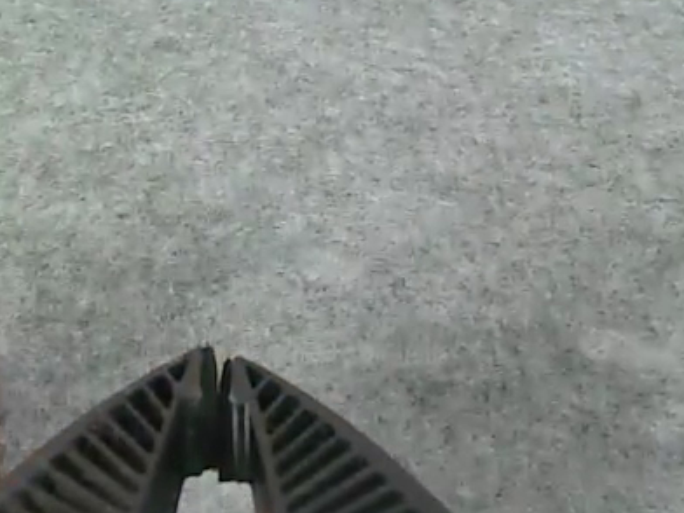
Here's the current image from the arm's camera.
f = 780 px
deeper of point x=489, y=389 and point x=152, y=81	Point x=152, y=81
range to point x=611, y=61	0.291 m
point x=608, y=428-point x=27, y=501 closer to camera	Point x=27, y=501
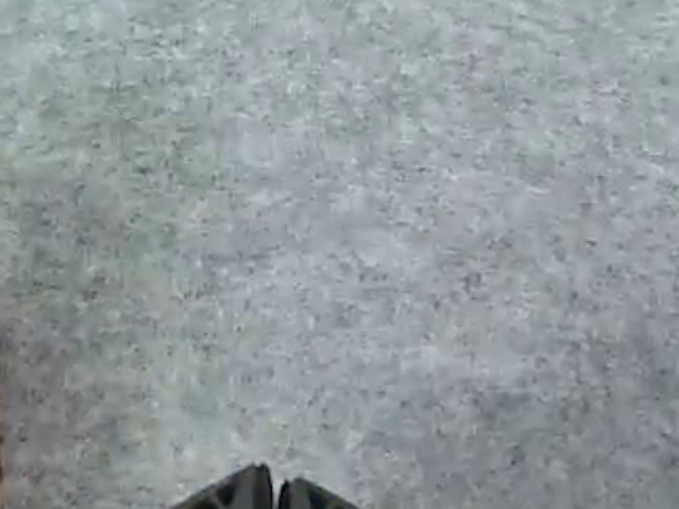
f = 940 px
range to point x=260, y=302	0.234 m
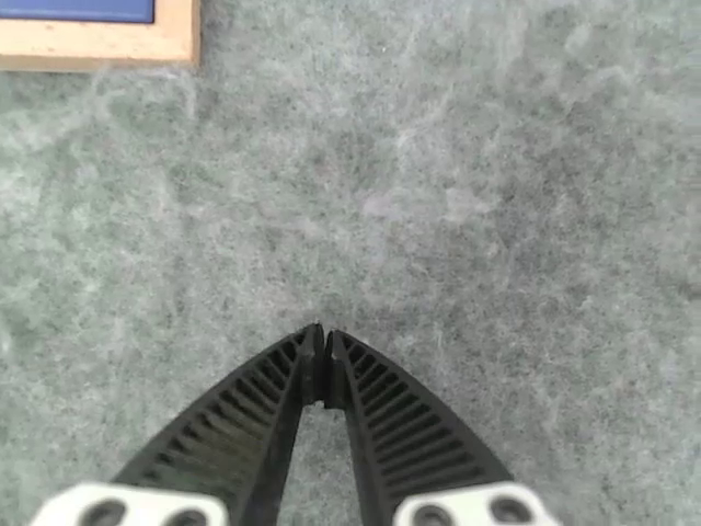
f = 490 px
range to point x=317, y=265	0.137 m
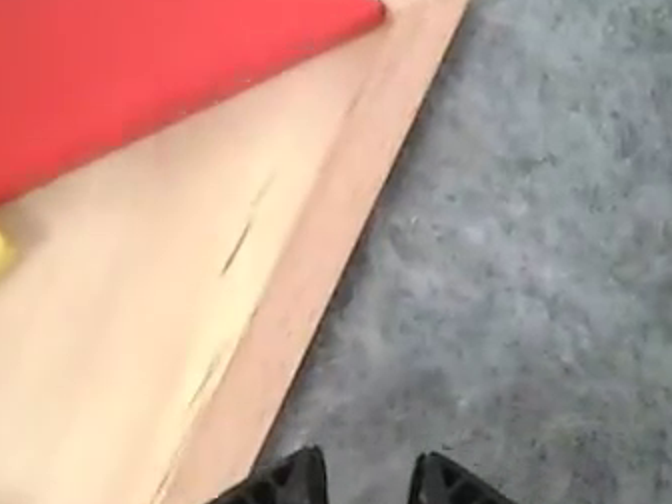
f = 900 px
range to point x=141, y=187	0.148 m
